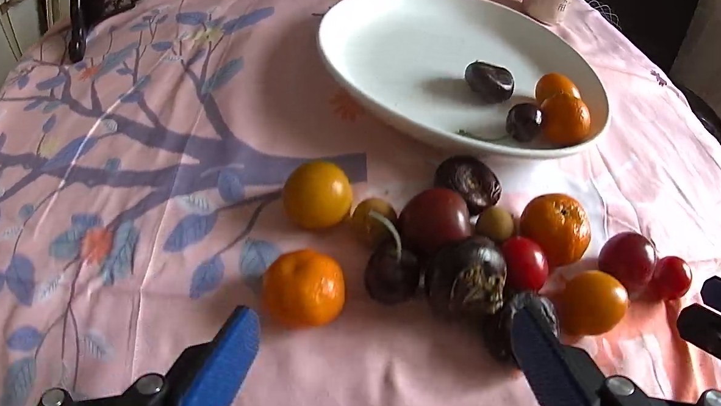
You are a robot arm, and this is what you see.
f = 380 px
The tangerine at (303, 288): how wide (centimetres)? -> about 3.8 centimetres
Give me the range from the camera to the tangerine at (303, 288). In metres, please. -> about 0.155 metres
